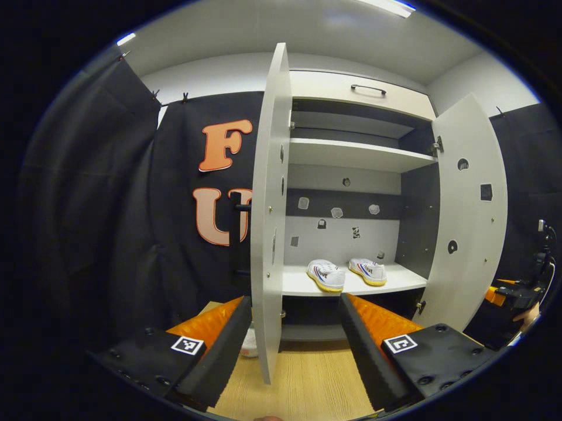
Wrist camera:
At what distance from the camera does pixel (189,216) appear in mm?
884

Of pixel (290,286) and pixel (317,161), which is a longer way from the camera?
pixel (317,161)

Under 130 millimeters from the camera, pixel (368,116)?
nope

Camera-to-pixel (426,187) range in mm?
248

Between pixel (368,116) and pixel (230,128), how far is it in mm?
828

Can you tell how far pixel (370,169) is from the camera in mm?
350

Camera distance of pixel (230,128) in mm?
897

